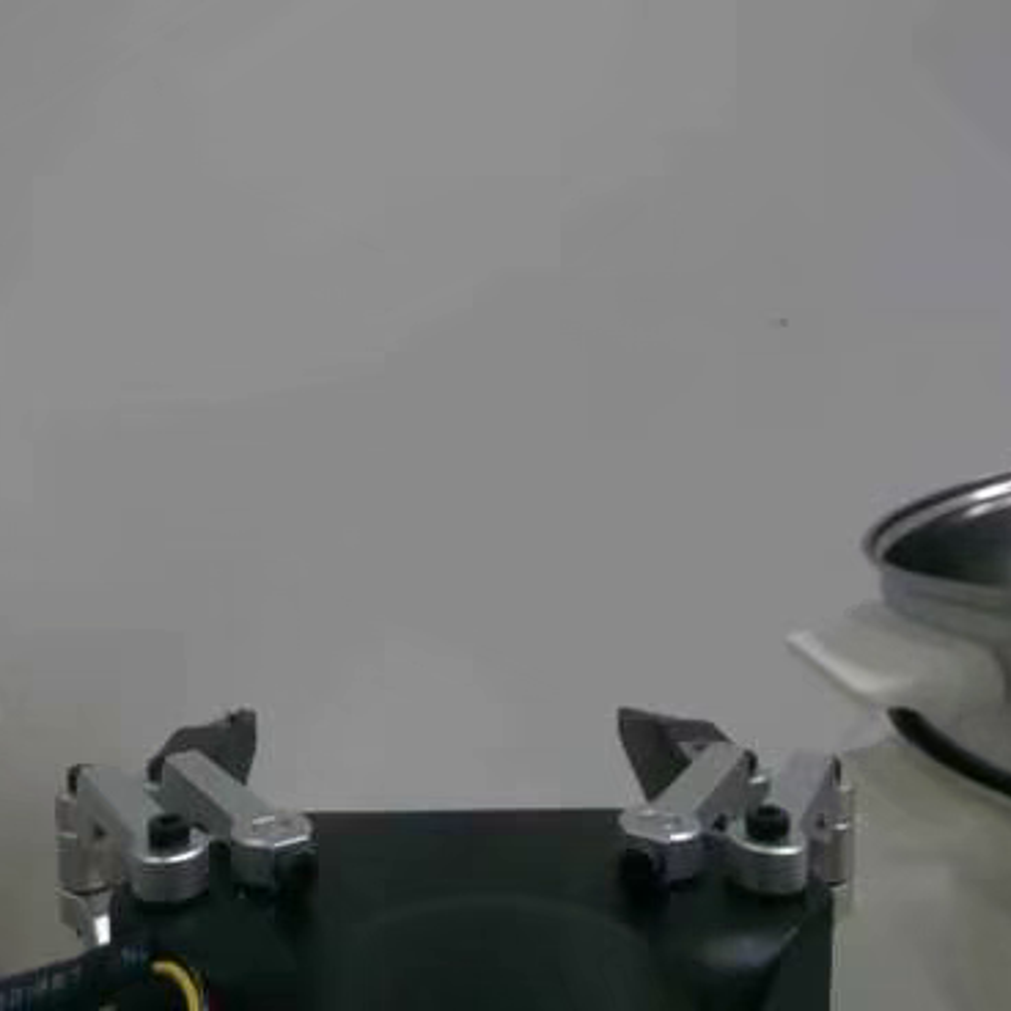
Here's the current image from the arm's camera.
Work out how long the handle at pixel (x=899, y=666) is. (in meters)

It's about 0.071m long.

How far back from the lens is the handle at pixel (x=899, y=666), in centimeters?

Close to 31.5cm.

